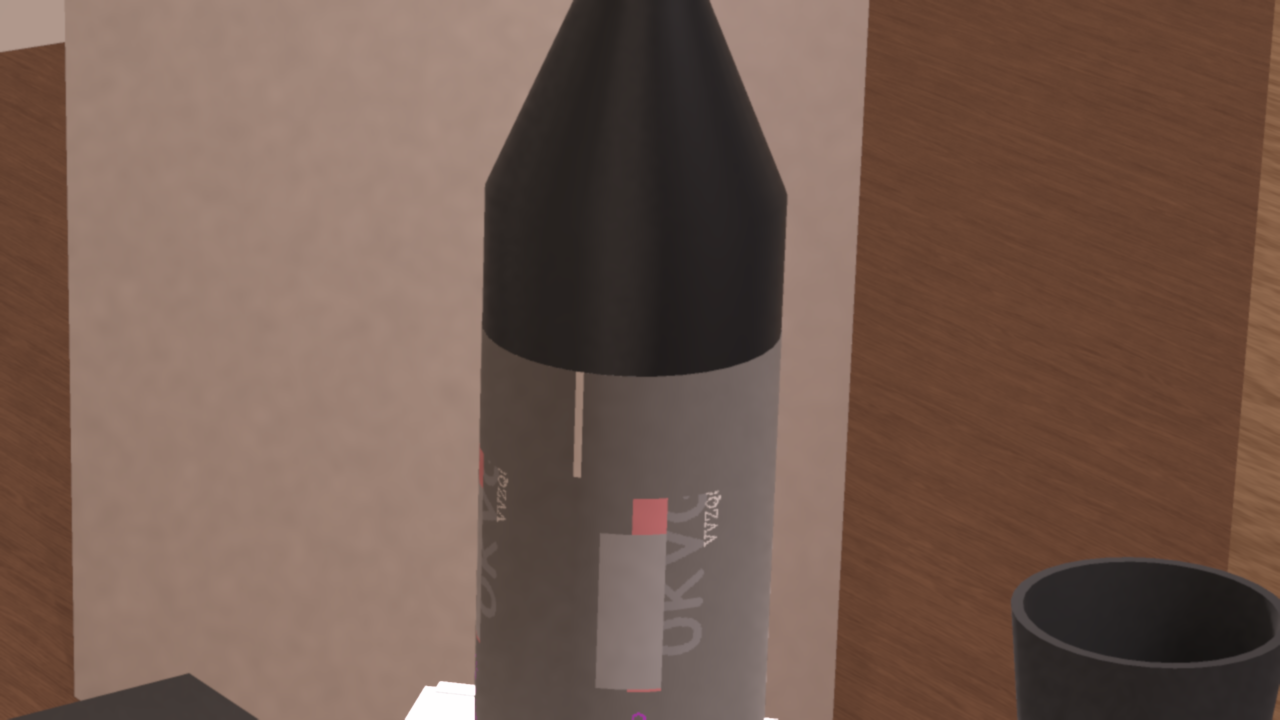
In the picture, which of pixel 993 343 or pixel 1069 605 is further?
pixel 993 343

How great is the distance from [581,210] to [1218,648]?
202 millimetres

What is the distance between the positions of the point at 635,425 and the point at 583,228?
52 mm

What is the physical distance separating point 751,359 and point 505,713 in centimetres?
11.4

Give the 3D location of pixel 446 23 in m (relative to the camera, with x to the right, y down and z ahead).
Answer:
(-0.150, -0.261, 3.368)

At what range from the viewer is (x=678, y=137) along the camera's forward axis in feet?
3.47

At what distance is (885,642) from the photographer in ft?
14.04

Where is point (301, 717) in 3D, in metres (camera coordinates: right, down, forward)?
(-0.292, 0.308, 3.748)

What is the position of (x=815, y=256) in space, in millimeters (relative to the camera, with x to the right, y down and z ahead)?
(137, -81, 3388)

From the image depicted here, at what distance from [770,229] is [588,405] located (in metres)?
0.06

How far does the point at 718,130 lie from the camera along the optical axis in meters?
1.06

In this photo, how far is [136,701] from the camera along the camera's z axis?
2.09 m

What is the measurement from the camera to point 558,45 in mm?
1070

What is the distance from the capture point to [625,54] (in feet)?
3.47

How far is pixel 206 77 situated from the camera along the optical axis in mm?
3681

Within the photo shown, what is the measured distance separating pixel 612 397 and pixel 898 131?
4.87 metres

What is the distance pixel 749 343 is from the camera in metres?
1.08

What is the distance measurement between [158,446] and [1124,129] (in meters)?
2.39

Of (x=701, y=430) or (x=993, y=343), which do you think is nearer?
(x=701, y=430)

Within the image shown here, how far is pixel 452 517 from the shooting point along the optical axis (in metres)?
3.49
